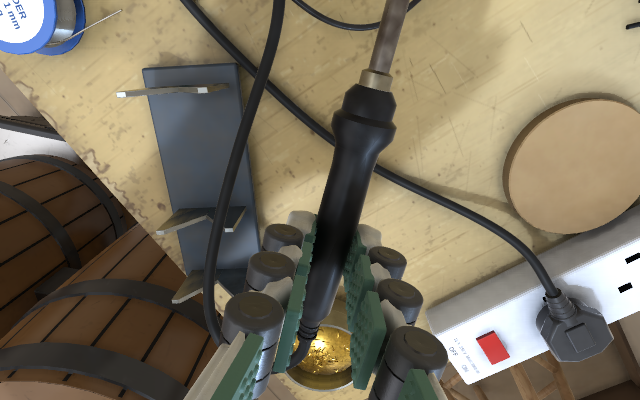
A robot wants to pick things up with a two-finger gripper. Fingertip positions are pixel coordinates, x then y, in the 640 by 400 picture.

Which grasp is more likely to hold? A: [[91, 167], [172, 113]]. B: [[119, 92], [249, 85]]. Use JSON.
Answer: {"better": "B", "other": "slips"}

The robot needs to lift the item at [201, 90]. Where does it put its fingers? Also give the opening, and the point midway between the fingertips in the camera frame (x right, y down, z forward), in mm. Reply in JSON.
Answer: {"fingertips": [[179, 66], [188, 111]], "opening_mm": 25, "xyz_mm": [-80, -65, 211]}

